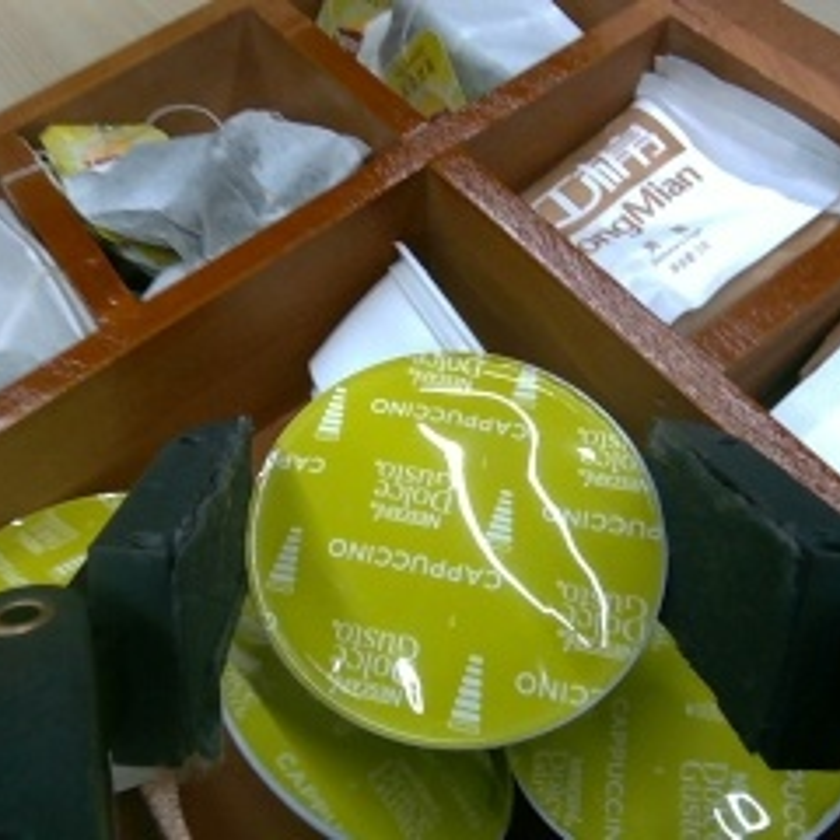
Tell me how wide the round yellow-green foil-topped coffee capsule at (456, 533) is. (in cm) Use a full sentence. The round yellow-green foil-topped coffee capsule at (456, 533) measures 4.5 centimetres across.
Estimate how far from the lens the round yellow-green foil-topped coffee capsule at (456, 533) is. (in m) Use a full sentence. The round yellow-green foil-topped coffee capsule at (456, 533) is at a depth of 0.082 metres.
